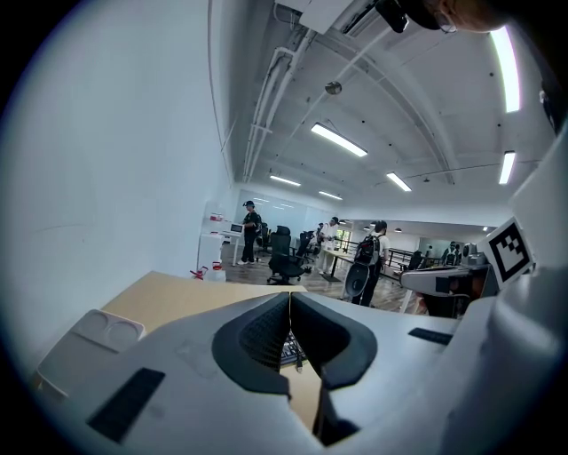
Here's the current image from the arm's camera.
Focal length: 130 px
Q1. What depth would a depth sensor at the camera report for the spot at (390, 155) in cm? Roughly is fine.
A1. 284

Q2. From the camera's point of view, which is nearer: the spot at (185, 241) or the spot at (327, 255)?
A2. spot at (185, 241)

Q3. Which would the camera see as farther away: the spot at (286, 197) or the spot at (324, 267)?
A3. spot at (286, 197)

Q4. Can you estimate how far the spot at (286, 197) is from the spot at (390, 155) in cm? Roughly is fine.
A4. 360

